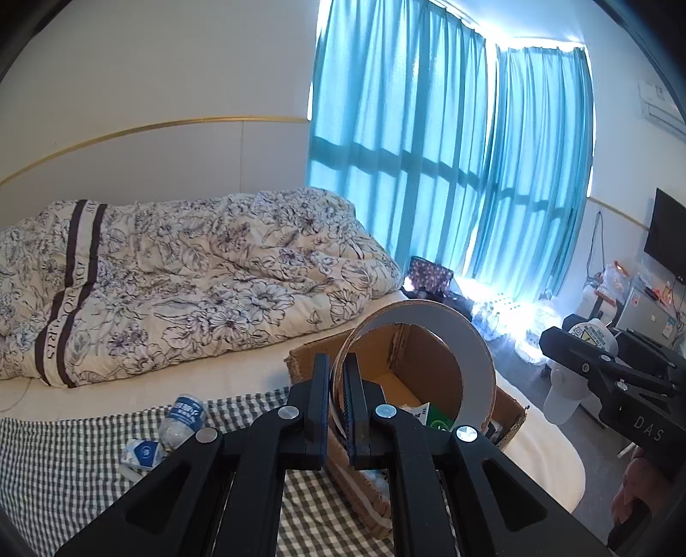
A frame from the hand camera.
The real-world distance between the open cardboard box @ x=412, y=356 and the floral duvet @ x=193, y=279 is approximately 57.4 cm.
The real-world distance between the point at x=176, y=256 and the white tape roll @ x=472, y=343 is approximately 77.1 cm.
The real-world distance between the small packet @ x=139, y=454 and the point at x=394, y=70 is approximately 188.7 cm.
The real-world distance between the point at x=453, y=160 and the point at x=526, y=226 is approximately 76.3 cm.
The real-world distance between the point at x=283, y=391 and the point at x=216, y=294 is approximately 28.7 cm.
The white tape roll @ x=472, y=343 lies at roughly 11.1 cm from the camera.
